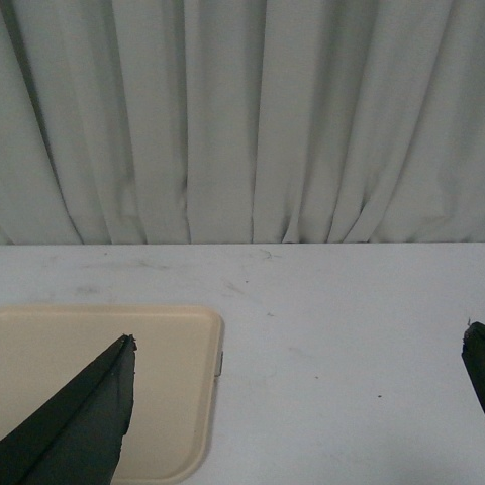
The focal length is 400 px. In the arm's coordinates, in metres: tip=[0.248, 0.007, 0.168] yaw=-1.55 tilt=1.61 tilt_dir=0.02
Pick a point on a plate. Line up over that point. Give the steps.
Plate: at (38, 354)
Spot straight below the gripper: below the picture
Offset right in the picture: about -0.248 m
Offset up in the picture: about 0.260 m
Picture right, in the arm's axes = (cos(yaw), sin(yaw)) = (cos(-1.55), sin(-1.55)) = (0.021, -1.000)
Picture up, in the arm's axes = (-sin(yaw), cos(yaw)) = (1.000, 0.021)
Move = offset right * picture right + offset up * picture up = -0.248 * (0.021, -1.000) + 0.260 * (1.000, 0.021) = (0.255, 0.253) m
New position = tip + move = (0.248, 0.007) + (0.255, 0.253) = (0.503, 0.260) m
Length of the move = sqrt(0.255^2 + 0.253^2) = 0.359 m
Already lined up (within 0.02 m)? 0.359 >= 0.02, so no
